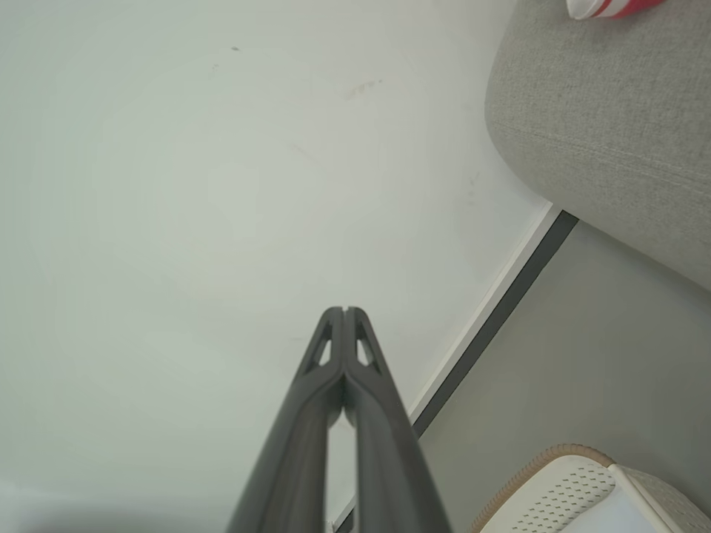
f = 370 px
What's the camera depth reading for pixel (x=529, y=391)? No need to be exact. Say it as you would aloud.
six hundred fifteen millimetres
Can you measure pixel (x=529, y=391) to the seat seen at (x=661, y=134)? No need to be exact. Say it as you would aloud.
five hundred thirty-four millimetres
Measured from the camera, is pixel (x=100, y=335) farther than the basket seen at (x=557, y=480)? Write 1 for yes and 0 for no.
1
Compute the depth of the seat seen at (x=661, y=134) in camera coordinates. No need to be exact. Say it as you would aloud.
one hundred ninety-one millimetres
